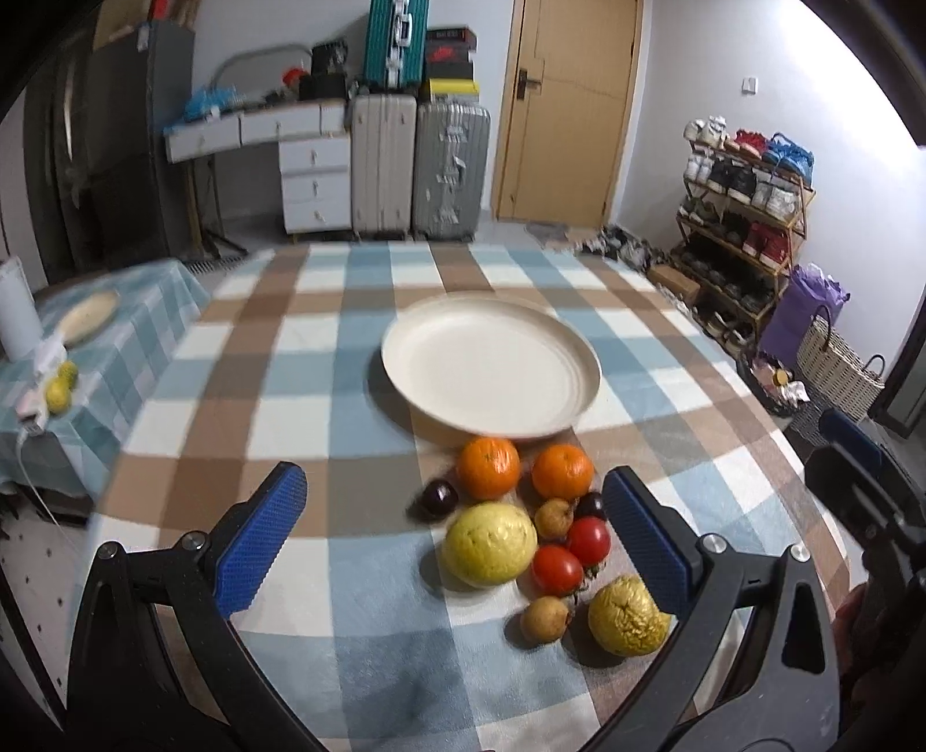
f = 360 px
Of the cream plate seen at (x=487, y=364) and the smooth yellow fruit seen at (x=490, y=544), the narrower object in reality is the smooth yellow fruit.
The cream plate seen at (x=487, y=364) is the target; the vertical direction the smooth yellow fruit seen at (x=490, y=544) needs to travel in the image is up.
depth from camera, the smooth yellow fruit seen at (x=490, y=544) vs the cream plate seen at (x=487, y=364): closer
